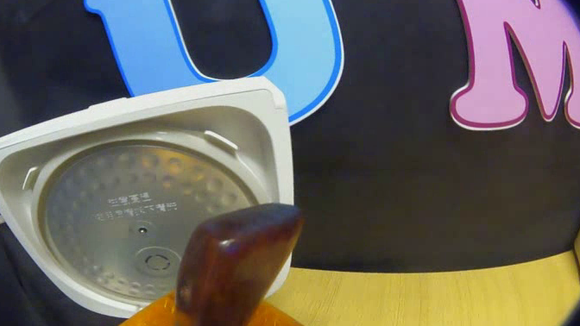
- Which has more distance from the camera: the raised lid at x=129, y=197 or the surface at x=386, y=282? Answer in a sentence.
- Between the surface at x=386, y=282 and the raised lid at x=129, y=197, the one lying at greater depth is the surface at x=386, y=282.
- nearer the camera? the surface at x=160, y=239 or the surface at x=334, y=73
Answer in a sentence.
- Of the surface at x=334, y=73 and the surface at x=160, y=239, the one nearer the lens is the surface at x=160, y=239.
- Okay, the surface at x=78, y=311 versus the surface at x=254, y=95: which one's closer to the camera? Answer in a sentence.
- Depth-wise, of the surface at x=78, y=311 and the surface at x=254, y=95, the nearer is the surface at x=254, y=95.
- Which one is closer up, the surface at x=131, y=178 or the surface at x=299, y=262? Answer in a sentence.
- Of the surface at x=131, y=178 and the surface at x=299, y=262, nearest the camera position is the surface at x=131, y=178.
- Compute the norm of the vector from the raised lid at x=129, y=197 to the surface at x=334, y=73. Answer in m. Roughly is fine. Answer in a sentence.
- Between the raised lid at x=129, y=197 and the surface at x=334, y=73, the distance is 0.24 m.
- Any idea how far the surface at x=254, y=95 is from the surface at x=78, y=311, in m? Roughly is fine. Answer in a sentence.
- Taking depth into account, the surface at x=254, y=95 and the surface at x=78, y=311 are 0.73 m apart.
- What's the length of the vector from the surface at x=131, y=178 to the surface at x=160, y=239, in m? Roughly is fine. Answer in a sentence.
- In the real scene, the surface at x=131, y=178 and the surface at x=160, y=239 are separated by 0.06 m, point to point.
